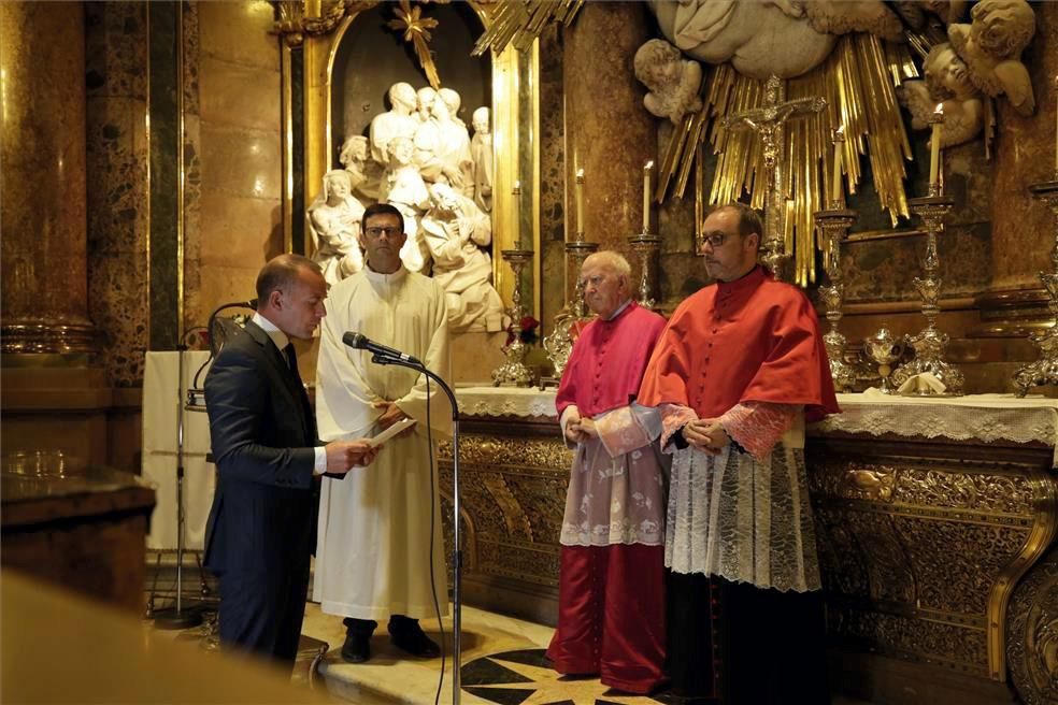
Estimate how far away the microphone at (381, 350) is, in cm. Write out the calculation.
Edges: (344, 334), (423, 368)
Actual size parallel to the image plane: about 26.8 cm
Size in pixels = sqrt((423 - 344)^2 + (368 - 334)^2) = 86 px
Focal length: about 1020 px
Distance = focal length * actual size / size in pixels = 1020 * 26.8 / 86 = 317.9 cm
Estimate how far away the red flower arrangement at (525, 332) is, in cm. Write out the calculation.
Edges: (506, 331), (537, 330)
Actual size parallel to the image plane: about 19.0 cm
Size in pixels = sqrt((537 - 506)^2 + (331 - 330)^2) = 31 px
Distance = focal length * actual size / size in pixels = 1020 * 19.0 / 31 = 625.2 cm
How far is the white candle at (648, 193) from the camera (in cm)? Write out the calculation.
Edges: (648, 160), (645, 235)
Actual size parallel to the image plane: about 36.8 cm
Size in pixels = sqrt((648 - 645)^2 + (235 - 160)^2) = 75 px
Distance = focal length * actual size / size in pixels = 1020 * 36.8 / 75 = 500.5 cm
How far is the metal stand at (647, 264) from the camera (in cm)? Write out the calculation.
Edges: (646, 232), (642, 305)
Actual size parallel to the image plane: about 36.7 cm
Size in pixels = sqrt((646 - 642)^2 + (305 - 232)^2) = 73 px
Distance = focal length * actual size / size in pixels = 1020 * 36.7 / 73 = 512.8 cm
